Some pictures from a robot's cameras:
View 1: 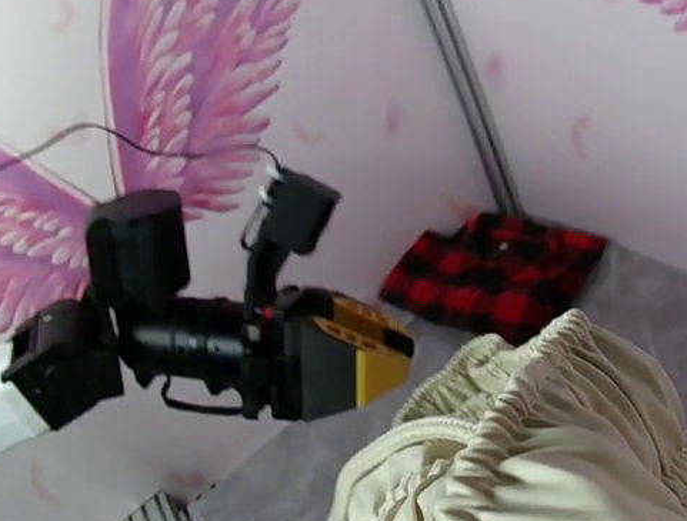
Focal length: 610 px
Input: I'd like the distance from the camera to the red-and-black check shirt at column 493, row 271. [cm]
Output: 82.2
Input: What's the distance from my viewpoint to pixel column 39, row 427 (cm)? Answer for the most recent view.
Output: 36.1
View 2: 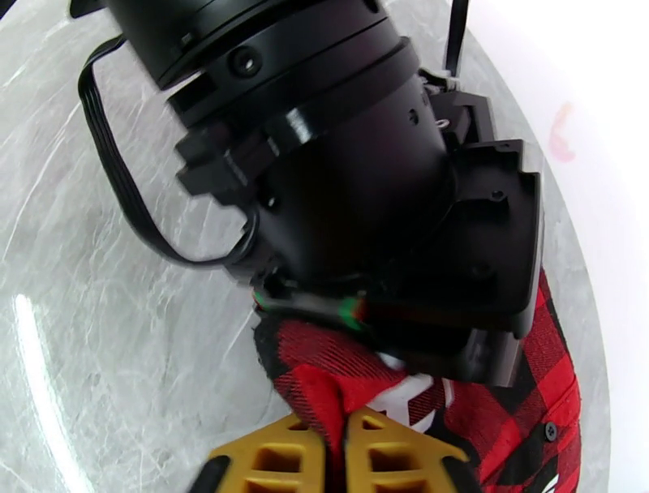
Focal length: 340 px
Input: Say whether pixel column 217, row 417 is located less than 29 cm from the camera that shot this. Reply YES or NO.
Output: YES
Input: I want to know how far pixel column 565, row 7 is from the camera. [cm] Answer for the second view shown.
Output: 21.3
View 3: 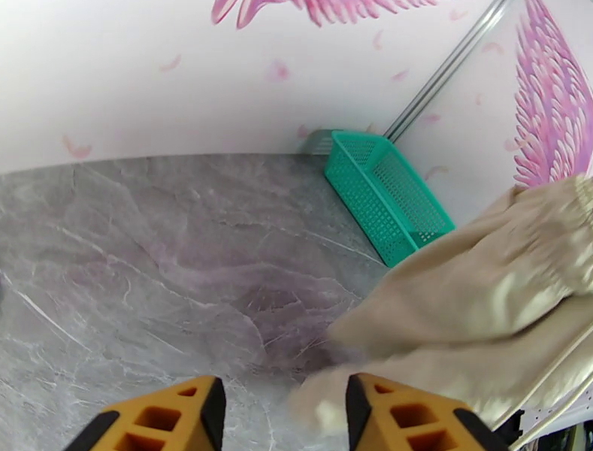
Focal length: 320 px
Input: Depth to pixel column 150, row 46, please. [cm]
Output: 34.3
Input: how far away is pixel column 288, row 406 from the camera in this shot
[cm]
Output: 37.7
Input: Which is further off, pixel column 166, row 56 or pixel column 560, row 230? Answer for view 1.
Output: pixel column 560, row 230
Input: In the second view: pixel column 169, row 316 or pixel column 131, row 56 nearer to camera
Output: pixel column 169, row 316
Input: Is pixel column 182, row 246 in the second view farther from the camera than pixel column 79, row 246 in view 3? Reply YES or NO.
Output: NO
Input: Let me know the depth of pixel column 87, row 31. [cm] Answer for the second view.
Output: 16.7
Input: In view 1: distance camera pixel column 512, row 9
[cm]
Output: 69.9
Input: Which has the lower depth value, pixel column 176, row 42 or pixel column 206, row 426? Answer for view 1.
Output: pixel column 176, row 42
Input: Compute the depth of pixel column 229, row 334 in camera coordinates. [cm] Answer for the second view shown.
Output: 15.7
